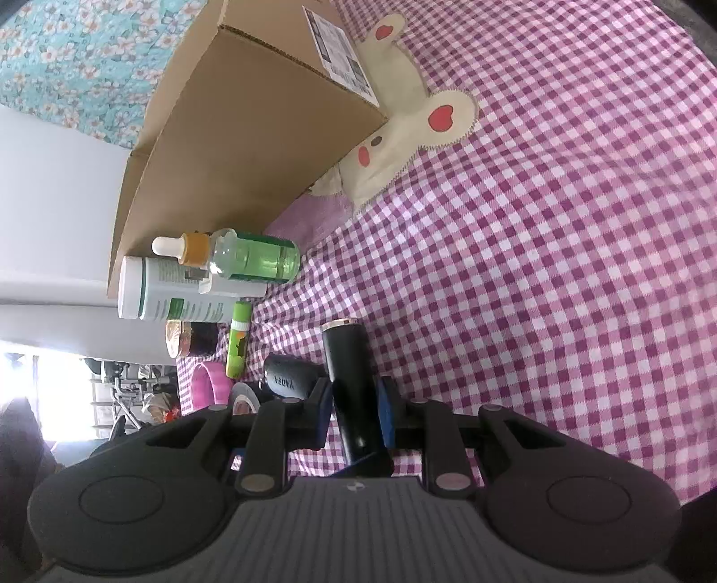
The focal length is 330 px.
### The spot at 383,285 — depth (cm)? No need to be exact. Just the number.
18

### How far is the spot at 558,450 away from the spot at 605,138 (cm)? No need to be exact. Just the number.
12

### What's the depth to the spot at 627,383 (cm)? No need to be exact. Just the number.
9

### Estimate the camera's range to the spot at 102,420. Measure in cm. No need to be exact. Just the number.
160

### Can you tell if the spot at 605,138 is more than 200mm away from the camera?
no

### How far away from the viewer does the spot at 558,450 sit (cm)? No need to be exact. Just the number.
6

